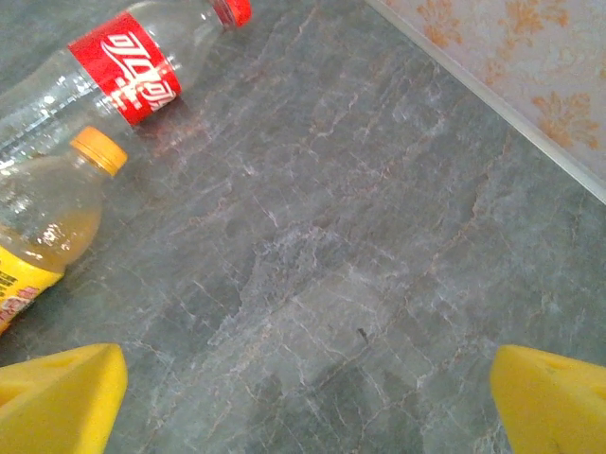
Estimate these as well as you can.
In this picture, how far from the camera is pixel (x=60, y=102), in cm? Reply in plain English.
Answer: Pixel (x=60, y=102) sits 23.4 cm from the camera.
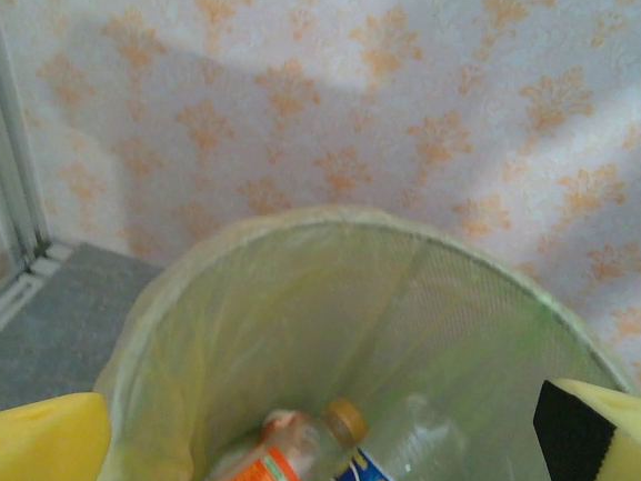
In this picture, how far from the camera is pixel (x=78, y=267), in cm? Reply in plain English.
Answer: Pixel (x=78, y=267) sits 53.5 cm from the camera.
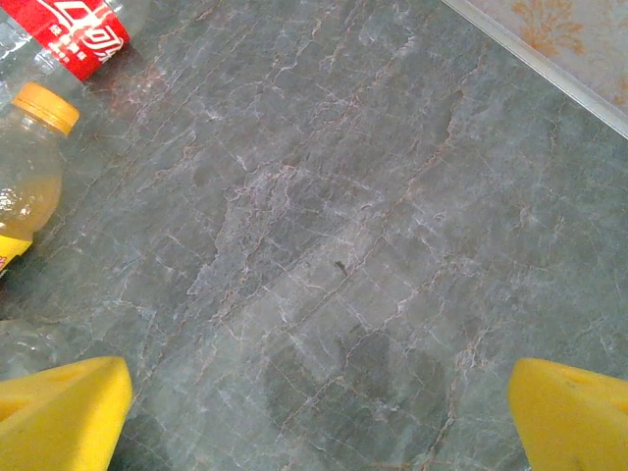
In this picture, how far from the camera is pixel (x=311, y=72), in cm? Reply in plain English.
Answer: Pixel (x=311, y=72) sits 25.3 cm from the camera.
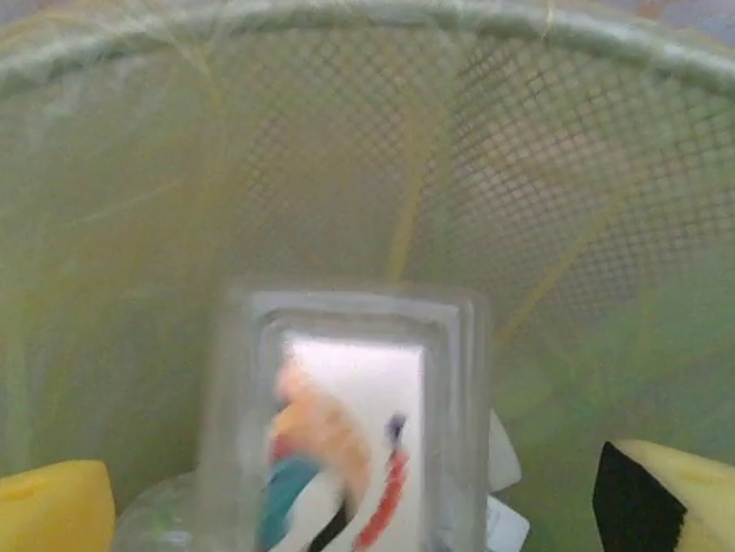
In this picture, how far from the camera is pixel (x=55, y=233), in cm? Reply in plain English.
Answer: Pixel (x=55, y=233) sits 13.1 cm from the camera.
